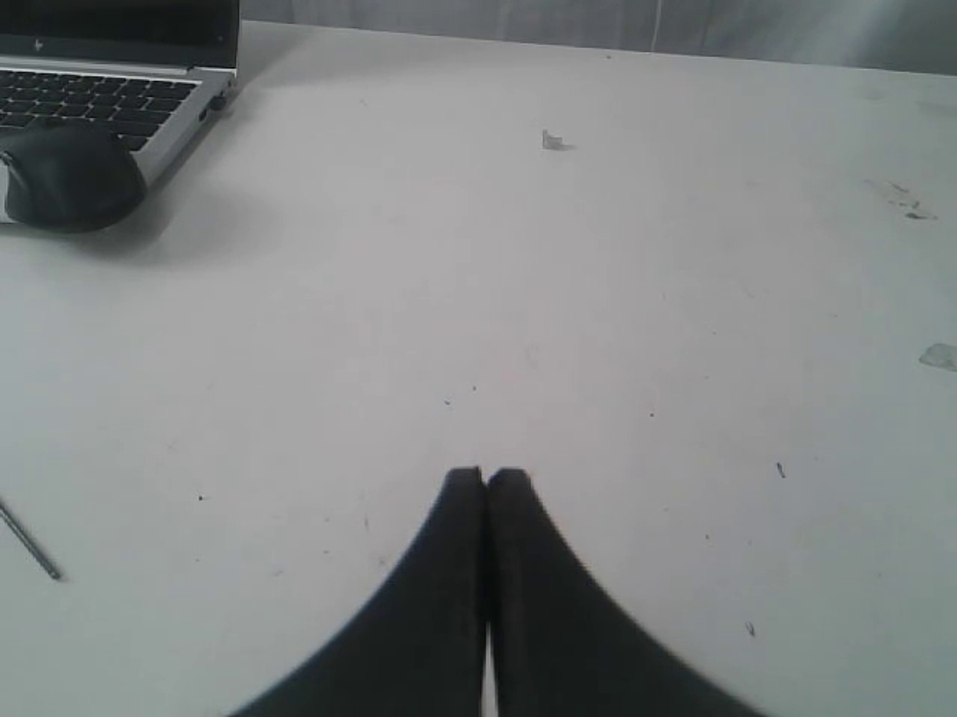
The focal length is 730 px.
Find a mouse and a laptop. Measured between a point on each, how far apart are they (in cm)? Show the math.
Mouse: at (68, 175), depth ≈ 36.6 cm
Laptop: at (106, 90), depth ≈ 49.4 cm
Gap across the image ≈ 9.4 cm
Depth gap = 49.4 − 36.6 = 12.8 cm
Total distance = √(gap across the image² + depth gap²) = √(9.4² + 12.8²) = 15.9 cm
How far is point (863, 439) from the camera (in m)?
0.312
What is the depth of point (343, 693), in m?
0.062
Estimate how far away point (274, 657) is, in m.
0.226
